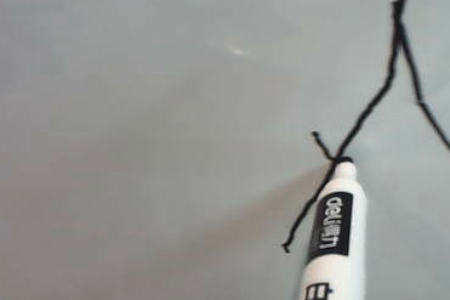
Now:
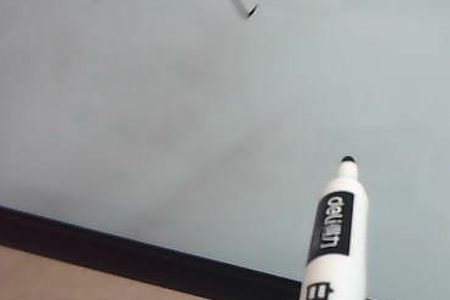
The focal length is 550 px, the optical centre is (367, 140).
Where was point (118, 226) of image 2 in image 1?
out of view
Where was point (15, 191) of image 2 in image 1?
out of view
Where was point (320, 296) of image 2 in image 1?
on the gripper
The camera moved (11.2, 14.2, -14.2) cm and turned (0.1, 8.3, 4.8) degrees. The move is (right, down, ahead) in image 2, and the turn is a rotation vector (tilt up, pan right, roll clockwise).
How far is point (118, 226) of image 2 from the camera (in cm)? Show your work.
In image 1: out of view, so can't triangulate
Depth ≈ 46.6 cm
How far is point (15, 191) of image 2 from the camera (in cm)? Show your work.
In image 1: out of view, so can't triangulate
Depth ≈ 47.1 cm
